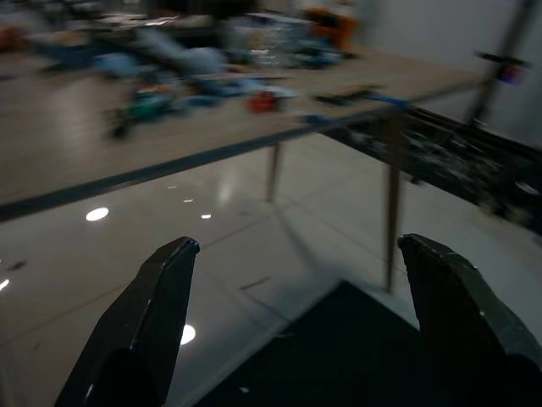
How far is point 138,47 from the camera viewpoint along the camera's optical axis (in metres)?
0.553

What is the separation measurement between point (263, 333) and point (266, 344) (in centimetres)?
3.7

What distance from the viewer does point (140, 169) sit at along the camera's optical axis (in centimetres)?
35.2

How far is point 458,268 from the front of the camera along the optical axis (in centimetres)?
8.1

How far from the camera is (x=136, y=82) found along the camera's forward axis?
0.530 meters

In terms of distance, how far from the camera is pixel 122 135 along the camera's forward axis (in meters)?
0.403

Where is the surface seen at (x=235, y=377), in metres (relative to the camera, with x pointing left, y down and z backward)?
(0.101, 0.438, -0.854)

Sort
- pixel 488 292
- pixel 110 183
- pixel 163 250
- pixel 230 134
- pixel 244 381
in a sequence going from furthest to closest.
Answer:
1. pixel 244 381
2. pixel 230 134
3. pixel 110 183
4. pixel 163 250
5. pixel 488 292

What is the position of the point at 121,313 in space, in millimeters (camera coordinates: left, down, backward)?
(33, 24, -73)

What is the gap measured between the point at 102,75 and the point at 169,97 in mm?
193

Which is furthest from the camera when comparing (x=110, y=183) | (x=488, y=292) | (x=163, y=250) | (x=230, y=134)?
(x=230, y=134)

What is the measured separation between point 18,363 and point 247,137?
2.806 ft

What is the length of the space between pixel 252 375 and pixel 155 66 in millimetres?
736

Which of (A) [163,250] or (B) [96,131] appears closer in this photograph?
(A) [163,250]

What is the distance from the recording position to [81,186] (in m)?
0.319

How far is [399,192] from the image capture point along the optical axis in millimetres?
946

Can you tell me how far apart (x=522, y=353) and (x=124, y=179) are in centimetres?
34.3

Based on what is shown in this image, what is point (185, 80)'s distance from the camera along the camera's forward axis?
53.5 centimetres

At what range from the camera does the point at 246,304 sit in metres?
1.041

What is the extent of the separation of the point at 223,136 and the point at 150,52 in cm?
24.5

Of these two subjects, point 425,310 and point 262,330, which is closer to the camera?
point 425,310

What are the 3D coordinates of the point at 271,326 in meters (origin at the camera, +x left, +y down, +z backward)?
(0.012, 0.358, -0.984)
